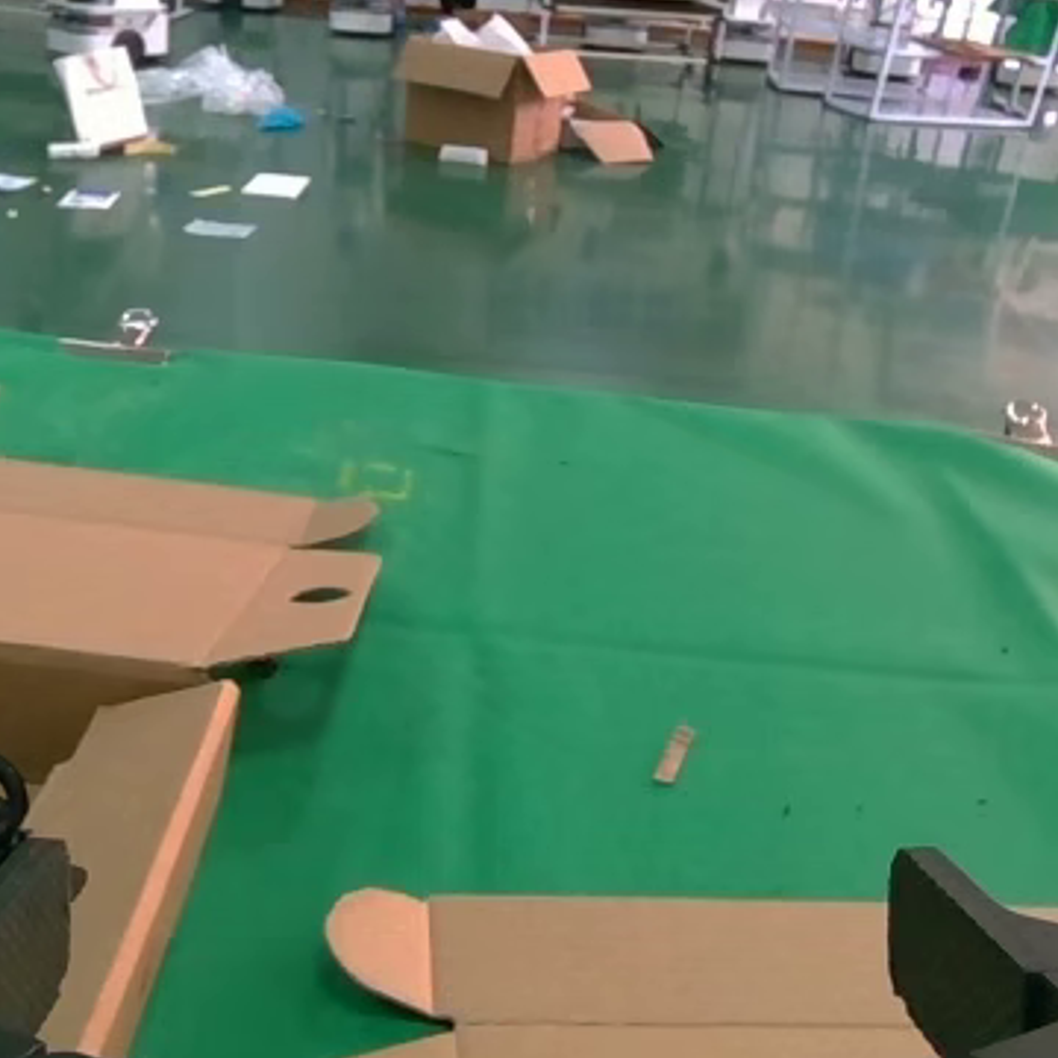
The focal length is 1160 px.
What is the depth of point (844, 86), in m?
5.154
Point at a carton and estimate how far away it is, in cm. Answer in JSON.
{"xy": [474, 95], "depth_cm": 407.4}
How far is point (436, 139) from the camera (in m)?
4.177
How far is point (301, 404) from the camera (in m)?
0.705
